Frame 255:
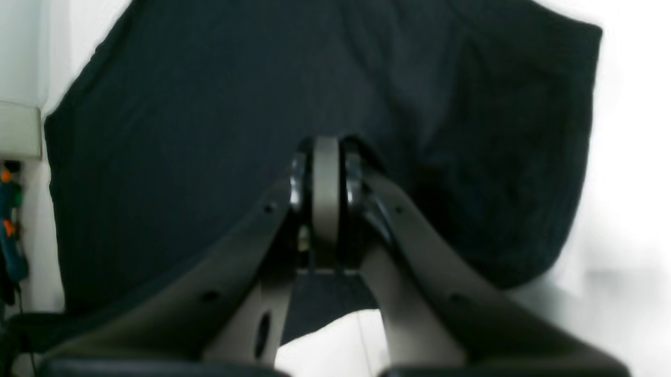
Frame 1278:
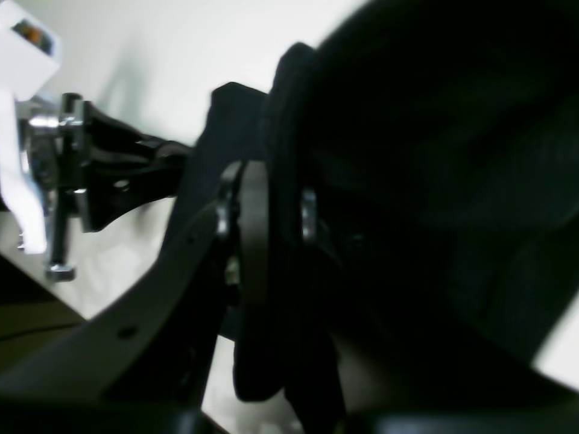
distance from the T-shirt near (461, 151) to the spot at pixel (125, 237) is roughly 29 cm
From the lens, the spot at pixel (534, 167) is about 20 cm away.
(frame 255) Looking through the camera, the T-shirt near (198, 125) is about 31 cm away.
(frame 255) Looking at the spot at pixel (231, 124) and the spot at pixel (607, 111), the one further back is the spot at pixel (231, 124).
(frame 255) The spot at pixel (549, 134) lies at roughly 16 cm from the camera.
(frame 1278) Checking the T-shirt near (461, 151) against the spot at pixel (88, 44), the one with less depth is the T-shirt near (461, 151).
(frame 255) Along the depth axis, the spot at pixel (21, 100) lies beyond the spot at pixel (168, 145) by 21 cm.
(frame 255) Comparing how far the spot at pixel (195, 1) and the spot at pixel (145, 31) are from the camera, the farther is the spot at pixel (145, 31).
